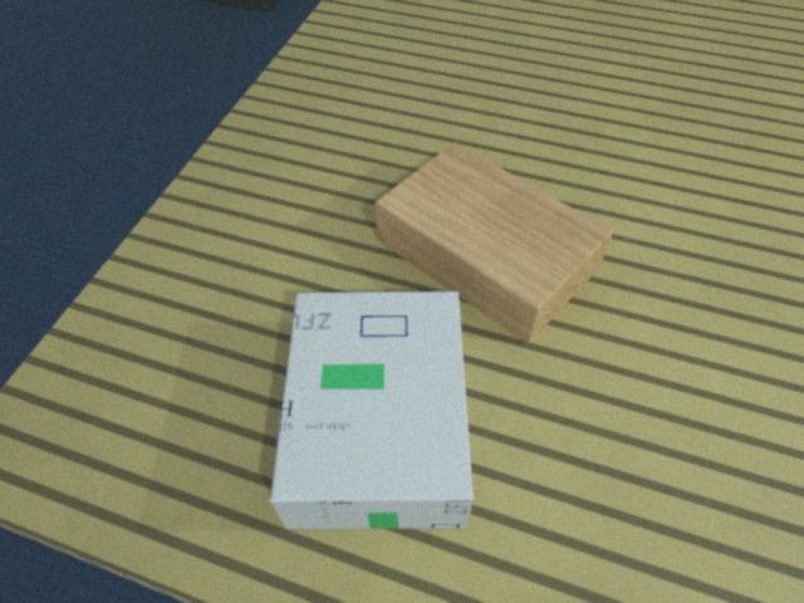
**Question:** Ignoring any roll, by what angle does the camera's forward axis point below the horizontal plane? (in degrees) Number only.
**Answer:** 54

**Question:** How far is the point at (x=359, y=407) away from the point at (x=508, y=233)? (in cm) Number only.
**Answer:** 11.5

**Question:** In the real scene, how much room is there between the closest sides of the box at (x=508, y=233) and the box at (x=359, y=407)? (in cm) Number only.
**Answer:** 1.9

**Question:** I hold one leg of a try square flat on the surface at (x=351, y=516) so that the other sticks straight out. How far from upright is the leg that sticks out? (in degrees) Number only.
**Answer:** 90

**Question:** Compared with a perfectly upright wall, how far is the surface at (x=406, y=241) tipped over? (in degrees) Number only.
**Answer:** 0

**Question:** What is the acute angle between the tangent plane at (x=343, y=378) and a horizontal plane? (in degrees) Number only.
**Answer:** 0

